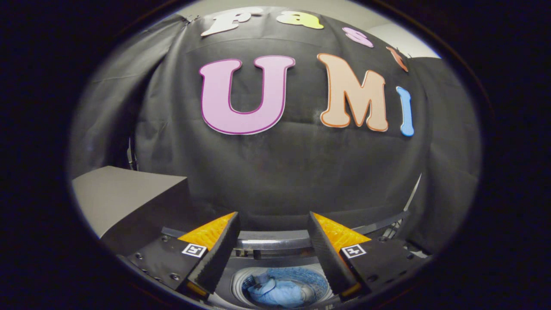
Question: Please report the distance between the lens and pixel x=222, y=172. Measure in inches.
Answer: ~17.1 inches

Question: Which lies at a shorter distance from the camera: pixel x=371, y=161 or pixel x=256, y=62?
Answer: pixel x=256, y=62

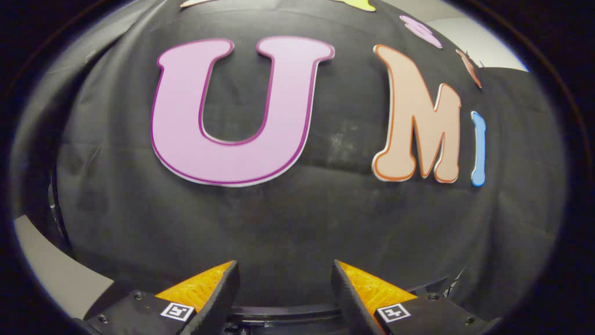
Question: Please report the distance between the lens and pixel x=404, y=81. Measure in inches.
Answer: ~10.8 inches

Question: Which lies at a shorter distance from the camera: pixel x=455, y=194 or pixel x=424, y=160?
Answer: pixel x=424, y=160

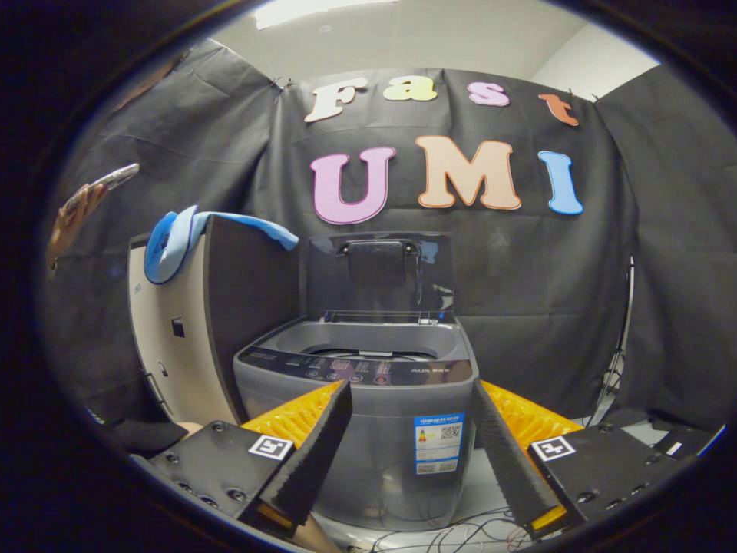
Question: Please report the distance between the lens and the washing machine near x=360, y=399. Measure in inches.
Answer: ~10.3 inches

